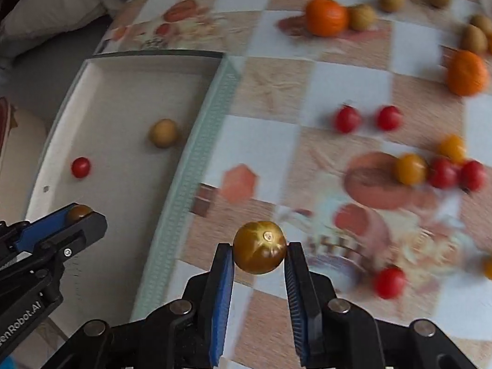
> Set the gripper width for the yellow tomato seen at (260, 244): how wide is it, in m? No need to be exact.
0.02 m.
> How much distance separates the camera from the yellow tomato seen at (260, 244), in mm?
113 mm.
